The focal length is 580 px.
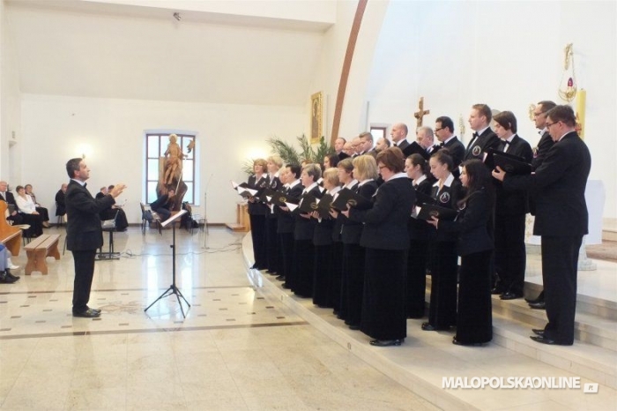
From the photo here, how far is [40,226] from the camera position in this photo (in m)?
12.8

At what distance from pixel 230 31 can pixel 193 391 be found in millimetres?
11824

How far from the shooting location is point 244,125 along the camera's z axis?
16641mm

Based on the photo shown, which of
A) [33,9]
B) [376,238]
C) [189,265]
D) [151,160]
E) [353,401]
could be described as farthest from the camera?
[151,160]

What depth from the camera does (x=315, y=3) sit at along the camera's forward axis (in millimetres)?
13766

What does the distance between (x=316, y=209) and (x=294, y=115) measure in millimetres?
12141

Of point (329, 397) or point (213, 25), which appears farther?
point (213, 25)

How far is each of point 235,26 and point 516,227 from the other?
11039 millimetres

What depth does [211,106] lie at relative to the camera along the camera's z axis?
1639cm

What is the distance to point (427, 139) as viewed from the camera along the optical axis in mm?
5578

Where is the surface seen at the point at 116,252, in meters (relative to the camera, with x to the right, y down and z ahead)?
(-3.38, 0.83, 10.13)

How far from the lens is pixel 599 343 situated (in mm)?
3904

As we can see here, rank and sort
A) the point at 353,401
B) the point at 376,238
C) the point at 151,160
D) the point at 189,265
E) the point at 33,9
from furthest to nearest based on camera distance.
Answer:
the point at 151,160
the point at 33,9
the point at 189,265
the point at 376,238
the point at 353,401

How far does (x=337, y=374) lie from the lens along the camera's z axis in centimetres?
412

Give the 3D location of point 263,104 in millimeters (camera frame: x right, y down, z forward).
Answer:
(-1318, -2930, 16703)

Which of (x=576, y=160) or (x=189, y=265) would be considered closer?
(x=576, y=160)

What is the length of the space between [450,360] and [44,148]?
45.8 feet

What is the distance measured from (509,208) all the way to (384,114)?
34.8 feet

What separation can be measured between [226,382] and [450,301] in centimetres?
188

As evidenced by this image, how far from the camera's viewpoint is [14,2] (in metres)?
12.7

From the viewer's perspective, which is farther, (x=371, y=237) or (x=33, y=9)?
(x=33, y=9)

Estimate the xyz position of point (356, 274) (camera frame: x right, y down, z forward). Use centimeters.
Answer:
(40, 58, 479)

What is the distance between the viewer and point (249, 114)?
16.7 metres
